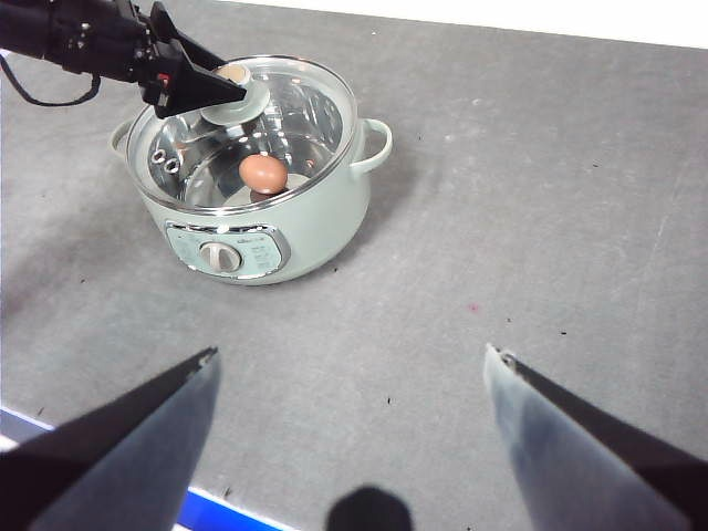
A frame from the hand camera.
How far forward is the pot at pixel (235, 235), measured from the fingertips along where the gripper points?
A: 32.1 cm
B: 14.8 cm
A
What is the lateral distance, with direction, from the gripper tips to the egg at pixel (263, 174)?
A: right by 10.2 cm
B: left by 10.2 cm
B
How deep is the egg at pixel (263, 174) relative to the fingertips, in the gripper's pointing direction?
A: 27.0 cm
B: 40.3 cm
C: 59.9 cm
B
State the lateral offset of the pot with respect to the gripper tips.
A: left by 11.6 cm
B: right by 11.6 cm
A
